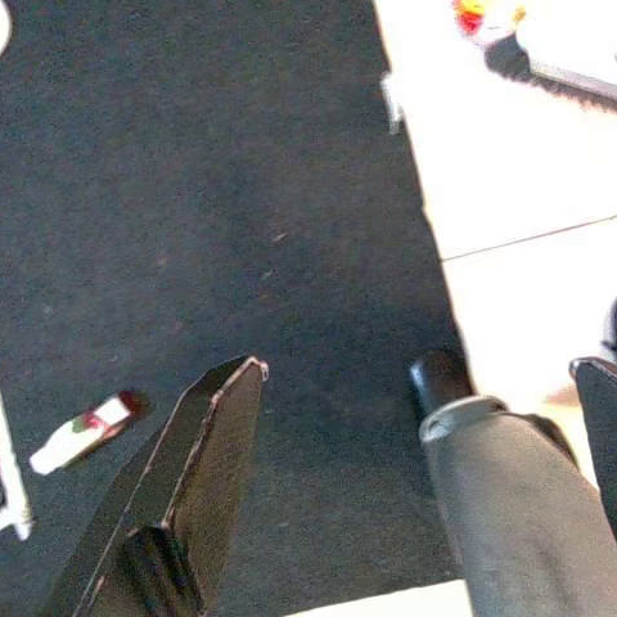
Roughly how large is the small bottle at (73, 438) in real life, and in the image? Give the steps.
Physical span ≈ 16.8 cm
Opposite edges: (30, 465), (144, 397)
Span in pixels = √((144 - 30)² + (465 - 397)²) = 133 px
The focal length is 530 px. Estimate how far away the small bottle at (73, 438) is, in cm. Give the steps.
Distance from the camera = focal length × physical span / span in pixels = 530 × 16.8 / 133 = 66.9 cm
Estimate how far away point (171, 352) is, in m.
0.696
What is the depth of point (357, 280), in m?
0.686
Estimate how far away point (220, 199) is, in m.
0.700
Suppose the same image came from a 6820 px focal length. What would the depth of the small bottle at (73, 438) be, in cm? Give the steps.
Distance from the camera = focal length × physical span / span in pixels = 6820 × 16.8 / 133 = 861.5 cm
